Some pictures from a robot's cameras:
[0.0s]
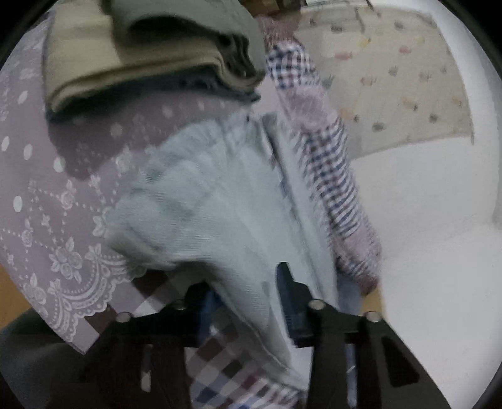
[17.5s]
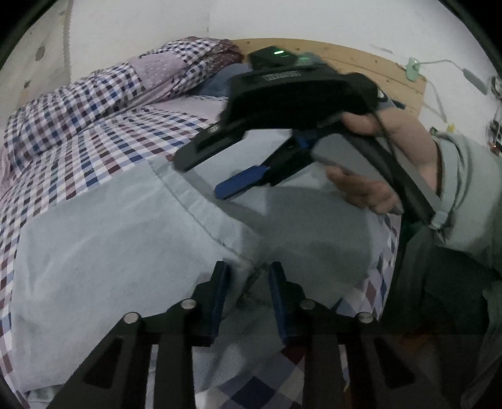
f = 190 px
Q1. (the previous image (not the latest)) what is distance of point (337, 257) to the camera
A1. Approximately 117.2 centimetres

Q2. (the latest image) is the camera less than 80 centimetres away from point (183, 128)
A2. Yes

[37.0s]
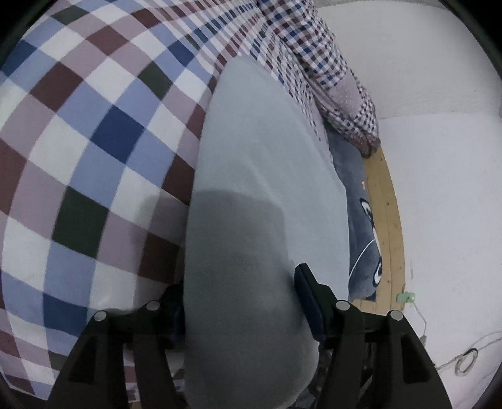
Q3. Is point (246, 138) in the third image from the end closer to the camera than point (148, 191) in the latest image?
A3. No

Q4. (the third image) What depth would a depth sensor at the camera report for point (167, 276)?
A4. Approximately 9.6 centimetres

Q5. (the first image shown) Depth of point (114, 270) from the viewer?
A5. Approximately 9.6 centimetres

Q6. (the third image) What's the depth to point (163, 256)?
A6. Approximately 9.6 centimetres

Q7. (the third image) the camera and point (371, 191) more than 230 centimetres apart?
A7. No

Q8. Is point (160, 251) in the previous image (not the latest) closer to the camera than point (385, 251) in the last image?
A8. Yes

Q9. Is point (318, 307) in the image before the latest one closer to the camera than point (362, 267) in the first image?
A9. Yes

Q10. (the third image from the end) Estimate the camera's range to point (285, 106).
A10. Approximately 72.8 centimetres

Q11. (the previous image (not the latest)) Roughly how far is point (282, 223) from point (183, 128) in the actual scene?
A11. Approximately 43.2 centimetres

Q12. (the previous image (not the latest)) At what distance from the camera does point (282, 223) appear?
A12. Approximately 18.5 centimetres

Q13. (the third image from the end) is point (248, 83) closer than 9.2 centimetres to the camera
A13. No

